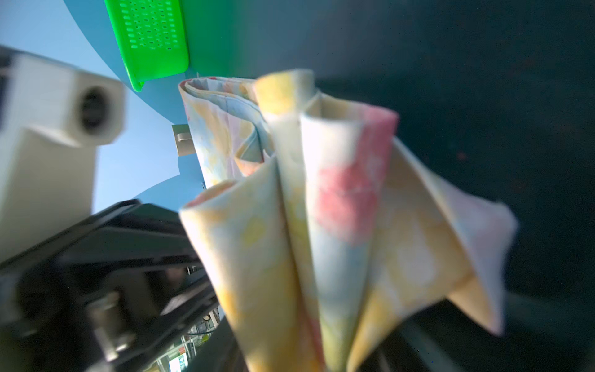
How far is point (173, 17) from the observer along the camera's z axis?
0.352 m

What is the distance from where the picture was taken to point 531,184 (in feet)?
0.132

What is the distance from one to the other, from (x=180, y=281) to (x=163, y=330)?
0.164ft

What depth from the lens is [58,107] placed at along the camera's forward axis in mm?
79

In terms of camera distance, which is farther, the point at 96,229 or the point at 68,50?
the point at 68,50

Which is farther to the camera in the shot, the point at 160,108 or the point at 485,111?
the point at 160,108

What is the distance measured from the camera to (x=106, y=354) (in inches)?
3.50

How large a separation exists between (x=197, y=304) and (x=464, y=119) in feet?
0.424

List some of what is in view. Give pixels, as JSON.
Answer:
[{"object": "flowered skirt", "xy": [321, 210]}]

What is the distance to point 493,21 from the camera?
0.040 meters

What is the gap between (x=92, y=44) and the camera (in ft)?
1.585

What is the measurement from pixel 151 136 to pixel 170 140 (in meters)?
0.049

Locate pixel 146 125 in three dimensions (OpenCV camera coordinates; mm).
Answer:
(-431, -124, 586)

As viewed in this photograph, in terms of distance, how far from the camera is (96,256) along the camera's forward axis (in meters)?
0.085

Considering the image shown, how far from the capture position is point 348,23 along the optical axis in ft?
0.225

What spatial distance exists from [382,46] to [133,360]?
112 mm

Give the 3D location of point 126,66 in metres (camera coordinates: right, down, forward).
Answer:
(-0.296, -0.170, 0.357)

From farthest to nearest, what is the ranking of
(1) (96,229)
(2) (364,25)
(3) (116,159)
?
1. (3) (116,159)
2. (1) (96,229)
3. (2) (364,25)
